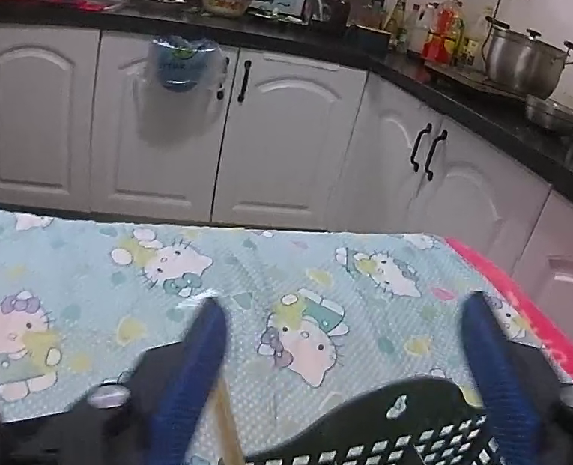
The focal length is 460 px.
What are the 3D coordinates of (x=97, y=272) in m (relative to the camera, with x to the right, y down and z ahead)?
(-0.205, 0.046, 0.471)

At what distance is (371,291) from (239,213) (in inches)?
41.59

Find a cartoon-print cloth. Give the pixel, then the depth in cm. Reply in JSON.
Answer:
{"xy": [76, 287], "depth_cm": 44.1}

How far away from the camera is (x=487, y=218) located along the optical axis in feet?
2.79

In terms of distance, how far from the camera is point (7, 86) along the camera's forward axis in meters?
1.13

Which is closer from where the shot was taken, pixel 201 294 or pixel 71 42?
pixel 201 294

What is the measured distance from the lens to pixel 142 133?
1.32 m

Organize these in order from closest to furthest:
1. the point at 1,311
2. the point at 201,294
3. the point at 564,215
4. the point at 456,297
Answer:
1. the point at 1,311
2. the point at 201,294
3. the point at 456,297
4. the point at 564,215

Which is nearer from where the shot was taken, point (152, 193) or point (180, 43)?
point (180, 43)

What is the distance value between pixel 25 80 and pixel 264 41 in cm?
72.0

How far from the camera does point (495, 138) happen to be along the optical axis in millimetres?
806

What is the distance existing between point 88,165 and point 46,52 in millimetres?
372

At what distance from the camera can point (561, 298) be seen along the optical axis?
65.4 cm

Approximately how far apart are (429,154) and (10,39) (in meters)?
1.19

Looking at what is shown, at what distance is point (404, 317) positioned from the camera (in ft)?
1.67

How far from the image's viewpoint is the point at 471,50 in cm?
152.3

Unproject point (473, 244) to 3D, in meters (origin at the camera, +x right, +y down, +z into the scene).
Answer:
(0.379, 0.028, 0.888)

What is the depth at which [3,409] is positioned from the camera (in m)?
0.29
